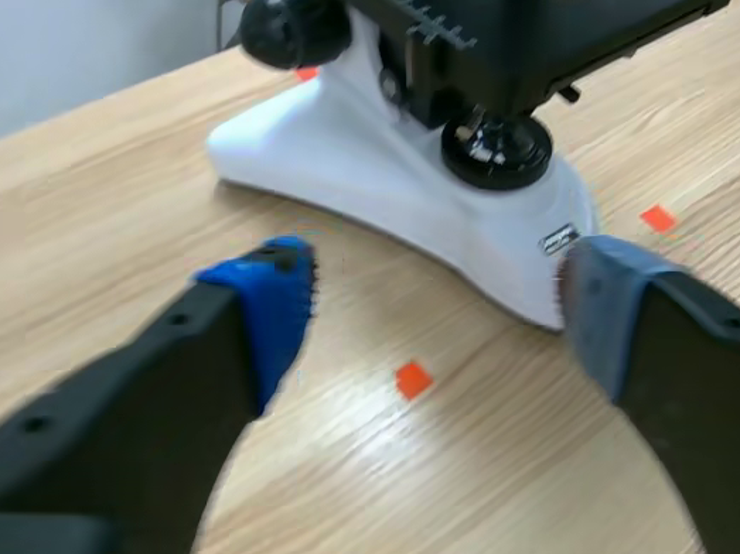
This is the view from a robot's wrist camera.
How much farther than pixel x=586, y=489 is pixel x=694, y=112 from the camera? 16.7 centimeters
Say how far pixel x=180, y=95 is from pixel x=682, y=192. 42.6 centimeters
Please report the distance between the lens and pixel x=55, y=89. 126.4 centimeters
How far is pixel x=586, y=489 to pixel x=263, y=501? 16.6 centimeters
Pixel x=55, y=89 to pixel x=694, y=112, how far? 130.5 centimeters
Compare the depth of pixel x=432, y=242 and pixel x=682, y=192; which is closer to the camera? pixel x=432, y=242
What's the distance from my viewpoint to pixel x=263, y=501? 29.0 centimeters
